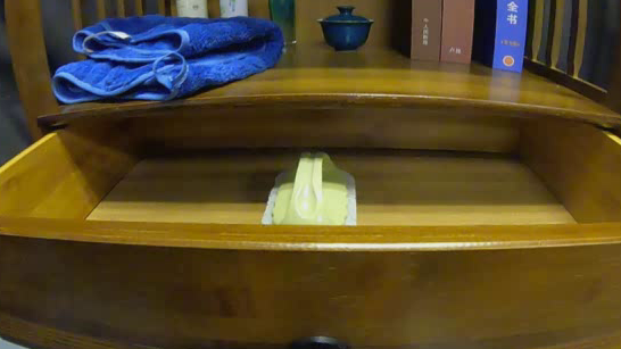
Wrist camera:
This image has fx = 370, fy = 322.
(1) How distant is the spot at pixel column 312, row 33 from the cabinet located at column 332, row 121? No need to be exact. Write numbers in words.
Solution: twenty-four centimetres
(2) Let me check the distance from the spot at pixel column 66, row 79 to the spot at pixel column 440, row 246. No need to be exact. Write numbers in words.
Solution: thirty-five centimetres
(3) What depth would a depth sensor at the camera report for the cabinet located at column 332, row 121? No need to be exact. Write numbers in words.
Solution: forty-two centimetres
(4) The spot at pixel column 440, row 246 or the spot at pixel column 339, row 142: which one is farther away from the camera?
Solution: the spot at pixel column 339, row 142
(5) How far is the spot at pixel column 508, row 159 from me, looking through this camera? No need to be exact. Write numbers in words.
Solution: forty-one centimetres
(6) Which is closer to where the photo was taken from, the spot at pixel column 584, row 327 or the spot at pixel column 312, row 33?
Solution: the spot at pixel column 584, row 327
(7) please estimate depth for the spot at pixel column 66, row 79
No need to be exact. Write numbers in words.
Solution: twenty-nine centimetres
